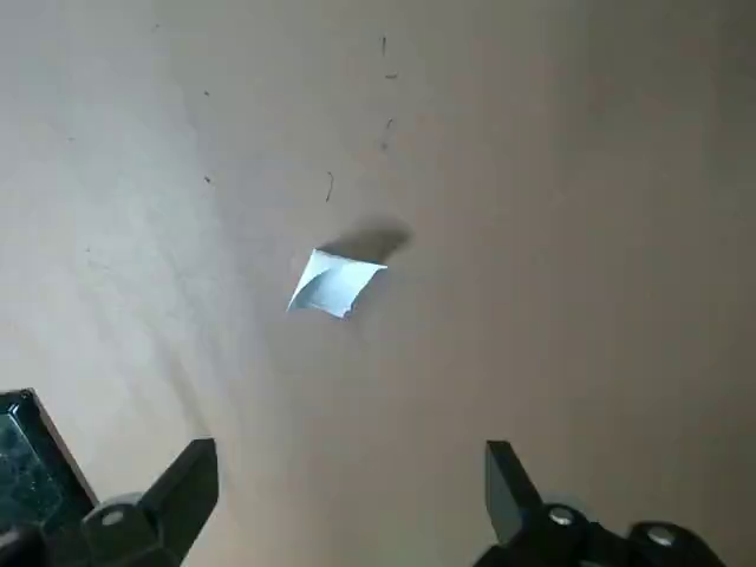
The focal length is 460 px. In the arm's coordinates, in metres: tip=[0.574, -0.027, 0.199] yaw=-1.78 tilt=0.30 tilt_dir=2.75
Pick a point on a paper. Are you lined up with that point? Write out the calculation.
Paper: at (333, 284)
Spot straight below the gripper: (382, 253)
Gap right in the picture ≈ -0.037 m
Gap up in the picture ≈ -0.023 m
Picture right, in the arm's axes = (cos(yaw), sin(yaw)) = (cos(-1.78), sin(-1.78)) = (-0.208, -0.978)
Picture up, in the arm's axes = (-sin(yaw), cos(yaw)) = (0.978, -0.208)
Move = gap right · picture right + gap up · picture up = -0.037 · (-0.208, -0.978) + (-0.023) · (0.978, -0.208) = (-0.015, 0.041) m
Target = tip + move = (0.574, -0.027) + (-0.015, 0.041) = (0.559, 0.014) m
Length of the move = √((-0.015)² + 0.041²) = 0.044 m
Lined up (within 0.02 m)? 0.044 ≥ 0.02, so no
